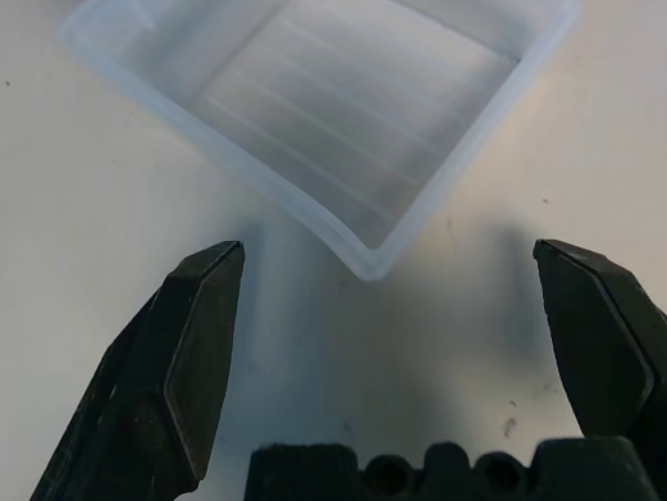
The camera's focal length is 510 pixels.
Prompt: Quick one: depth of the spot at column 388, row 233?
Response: Looks like 15.6 cm.

